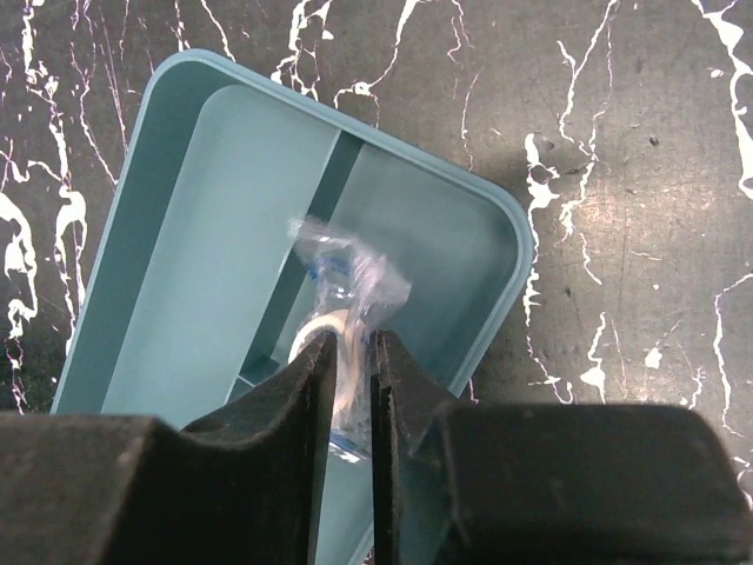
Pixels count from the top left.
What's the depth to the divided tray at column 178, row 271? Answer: Somewhere near 0.213 meters.
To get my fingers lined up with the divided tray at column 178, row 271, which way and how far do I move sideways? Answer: Estimate: 0.083 meters left.
